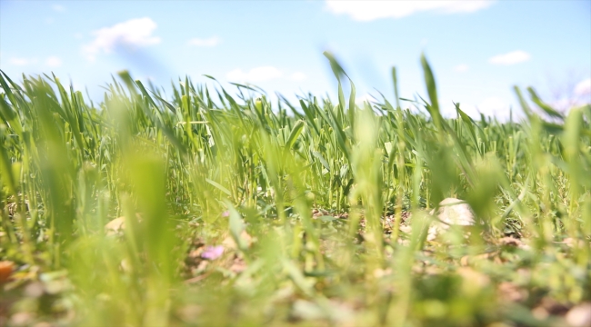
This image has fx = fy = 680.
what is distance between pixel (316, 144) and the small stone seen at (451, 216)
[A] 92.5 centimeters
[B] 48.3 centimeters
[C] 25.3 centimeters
[C]
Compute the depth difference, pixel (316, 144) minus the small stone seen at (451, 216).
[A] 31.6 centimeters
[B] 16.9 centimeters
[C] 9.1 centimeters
[B]
